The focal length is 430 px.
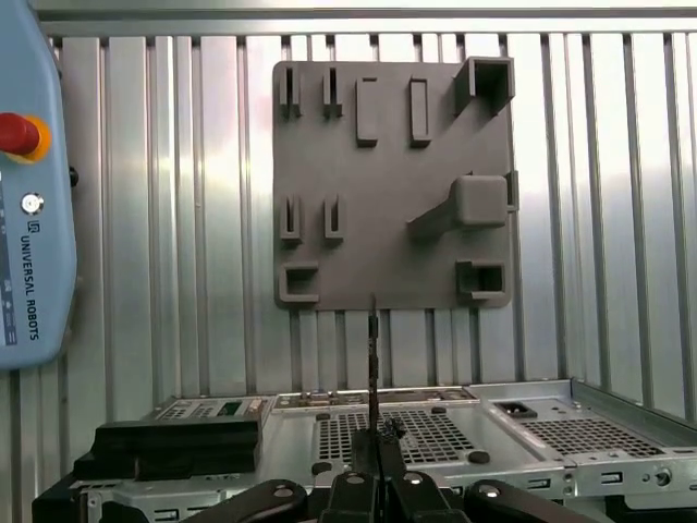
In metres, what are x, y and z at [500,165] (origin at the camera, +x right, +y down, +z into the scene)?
(0.135, -0.090, 0.378)

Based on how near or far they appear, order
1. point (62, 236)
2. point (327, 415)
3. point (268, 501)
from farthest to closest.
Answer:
point (62, 236) → point (327, 415) → point (268, 501)

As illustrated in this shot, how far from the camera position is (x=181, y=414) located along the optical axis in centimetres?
31.4

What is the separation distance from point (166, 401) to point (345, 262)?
18.9 cm

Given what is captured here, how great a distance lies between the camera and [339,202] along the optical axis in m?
0.360

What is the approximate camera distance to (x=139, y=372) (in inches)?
14.21

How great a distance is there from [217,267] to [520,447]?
0.265 meters

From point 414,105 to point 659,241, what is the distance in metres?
0.256

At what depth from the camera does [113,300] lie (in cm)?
36.3

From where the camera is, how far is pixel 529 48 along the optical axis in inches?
15.38

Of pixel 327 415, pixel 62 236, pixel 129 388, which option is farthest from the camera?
pixel 129 388

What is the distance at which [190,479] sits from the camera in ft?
0.692

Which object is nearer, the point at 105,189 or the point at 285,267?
the point at 285,267

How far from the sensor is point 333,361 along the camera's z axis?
37.1cm

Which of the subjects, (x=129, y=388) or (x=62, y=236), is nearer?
(x=62, y=236)

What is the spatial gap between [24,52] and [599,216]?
1.616 feet

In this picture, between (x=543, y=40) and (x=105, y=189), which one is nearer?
(x=105, y=189)

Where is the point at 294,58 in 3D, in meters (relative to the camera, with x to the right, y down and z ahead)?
(-0.046, -0.184, 0.379)

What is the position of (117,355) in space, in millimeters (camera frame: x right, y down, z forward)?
(-193, 74, 360)

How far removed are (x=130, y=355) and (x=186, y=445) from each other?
16.9 centimetres

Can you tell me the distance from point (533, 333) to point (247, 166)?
291 mm

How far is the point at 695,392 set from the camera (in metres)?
0.388

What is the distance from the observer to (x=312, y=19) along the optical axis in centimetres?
38.1
